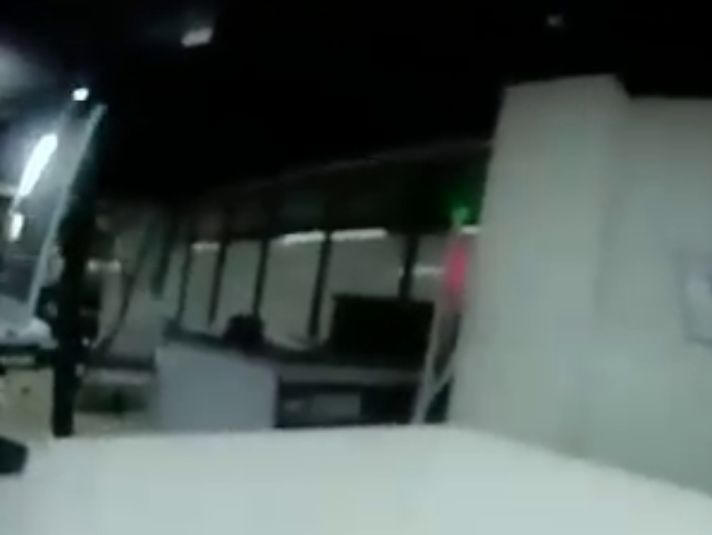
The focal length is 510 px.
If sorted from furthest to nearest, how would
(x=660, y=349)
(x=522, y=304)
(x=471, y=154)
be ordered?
1. (x=471, y=154)
2. (x=522, y=304)
3. (x=660, y=349)

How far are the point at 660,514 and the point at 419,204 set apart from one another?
3.353 metres

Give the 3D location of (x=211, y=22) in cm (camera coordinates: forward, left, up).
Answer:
(46.2, 15.0, 25.8)

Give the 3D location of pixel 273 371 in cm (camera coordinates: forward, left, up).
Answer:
(206.6, 34.6, -42.1)

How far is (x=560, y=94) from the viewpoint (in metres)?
2.721

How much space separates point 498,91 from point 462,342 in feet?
5.394

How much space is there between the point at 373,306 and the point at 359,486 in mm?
2533

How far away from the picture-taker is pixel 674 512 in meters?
0.548

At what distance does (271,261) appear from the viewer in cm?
448.3

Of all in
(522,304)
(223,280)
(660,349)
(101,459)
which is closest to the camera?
(101,459)

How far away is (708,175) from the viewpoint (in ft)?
7.303

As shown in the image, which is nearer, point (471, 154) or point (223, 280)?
point (471, 154)

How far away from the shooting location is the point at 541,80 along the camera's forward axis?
2.829 m

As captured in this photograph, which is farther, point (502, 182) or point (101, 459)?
point (502, 182)

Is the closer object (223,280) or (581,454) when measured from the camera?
(581,454)

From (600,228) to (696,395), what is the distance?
0.971 metres

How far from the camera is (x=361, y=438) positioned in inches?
31.69

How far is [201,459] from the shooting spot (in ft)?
1.821

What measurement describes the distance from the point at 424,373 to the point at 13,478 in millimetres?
2483

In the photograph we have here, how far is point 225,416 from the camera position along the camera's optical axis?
2.114m

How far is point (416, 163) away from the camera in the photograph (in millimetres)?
3866

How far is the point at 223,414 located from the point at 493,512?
183.2 centimetres

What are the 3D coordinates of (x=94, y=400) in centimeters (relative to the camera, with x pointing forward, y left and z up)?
(291.6, 172.6, -73.8)
